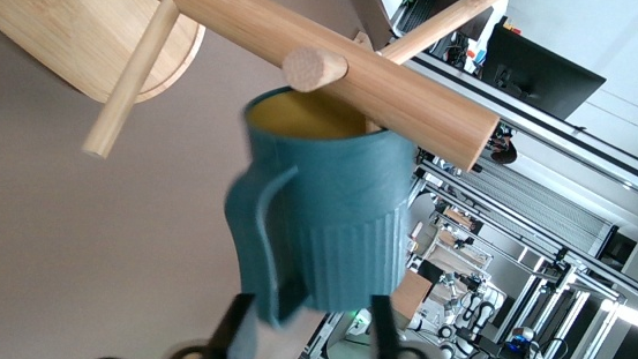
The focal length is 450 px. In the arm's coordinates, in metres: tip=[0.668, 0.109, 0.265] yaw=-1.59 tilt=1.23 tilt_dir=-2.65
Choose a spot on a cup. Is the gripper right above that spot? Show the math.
Cup: pixel (316, 210)
Spot straight below the gripper: (269, 285)
Offset right in the image: about 0.033 m
Offset up in the image: about 0.009 m
Image right, in the arm's axes = (cos(yaw), sin(yaw)) = (cos(-1.59), sin(-1.59)) = (-0.019, -1.000)
Image up, in the arm's axes = (-sin(yaw), cos(yaw)) = (1.000, -0.019)
Move = offset right * image right + offset up * image up = 0.033 * (-0.019, -1.000) + 0.009 * (1.000, -0.019) = (0.008, -0.033) m
Target = tip + move = (0.668, 0.109) + (0.008, -0.033) = (0.676, 0.076) m
Distance to move = sqrt(0.008^2 + (-0.033)^2) = 0.034 m
Lined up (within 0.02 m)? 0.034 >= 0.02, so no
